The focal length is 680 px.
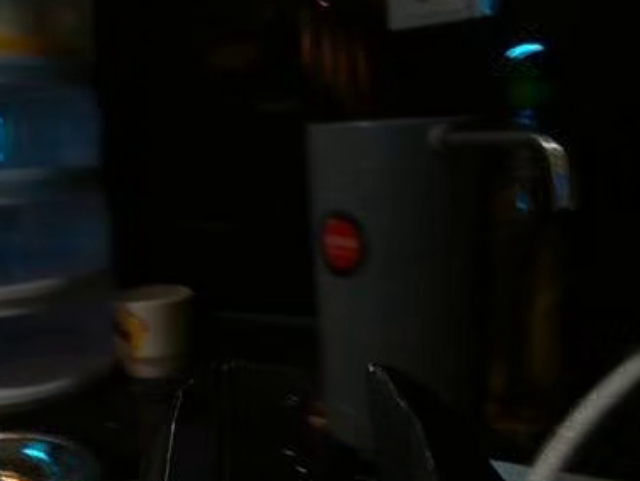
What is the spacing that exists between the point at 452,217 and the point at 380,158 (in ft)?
0.207

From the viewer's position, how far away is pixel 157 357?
64.4 centimetres

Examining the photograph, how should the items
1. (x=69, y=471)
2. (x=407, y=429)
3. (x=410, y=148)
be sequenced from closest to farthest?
(x=407, y=429) → (x=69, y=471) → (x=410, y=148)

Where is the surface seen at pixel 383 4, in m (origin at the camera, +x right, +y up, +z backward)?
(0.052, 0.198, -0.585)

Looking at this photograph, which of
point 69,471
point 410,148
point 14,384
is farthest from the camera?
point 14,384

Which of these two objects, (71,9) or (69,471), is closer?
(69,471)

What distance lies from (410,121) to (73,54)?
34.8 cm

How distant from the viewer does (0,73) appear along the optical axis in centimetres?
55.7

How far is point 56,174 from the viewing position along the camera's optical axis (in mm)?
587

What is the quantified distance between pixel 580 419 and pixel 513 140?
160 mm

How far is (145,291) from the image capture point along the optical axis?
68.7 centimetres

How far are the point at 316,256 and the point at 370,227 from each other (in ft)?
0.183

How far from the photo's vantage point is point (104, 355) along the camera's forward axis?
2.123 feet

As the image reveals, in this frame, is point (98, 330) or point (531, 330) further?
point (98, 330)

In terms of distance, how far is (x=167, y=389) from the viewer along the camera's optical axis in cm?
61.9

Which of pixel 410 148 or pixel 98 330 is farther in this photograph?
pixel 98 330

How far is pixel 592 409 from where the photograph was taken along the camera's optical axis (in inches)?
15.18

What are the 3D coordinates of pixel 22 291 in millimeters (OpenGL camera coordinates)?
(-263, -45, -569)

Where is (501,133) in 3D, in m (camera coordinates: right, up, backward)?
(0.102, 0.060, -0.397)

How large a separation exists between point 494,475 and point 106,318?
621mm

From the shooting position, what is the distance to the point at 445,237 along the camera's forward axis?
462mm

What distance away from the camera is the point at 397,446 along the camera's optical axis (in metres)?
0.092

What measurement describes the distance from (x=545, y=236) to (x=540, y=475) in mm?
174
